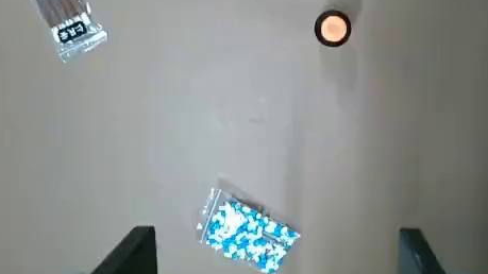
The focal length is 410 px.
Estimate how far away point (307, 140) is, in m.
0.592
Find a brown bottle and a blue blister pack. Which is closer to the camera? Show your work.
Brown bottle: pixel (332, 29), depth ≈ 47.4 cm
Blue blister pack: pixel (248, 230), depth ≈ 61.3 cm
Depths: 47.4 < 61.3
Closer: brown bottle
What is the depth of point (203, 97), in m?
0.586
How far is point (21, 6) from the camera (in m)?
0.573
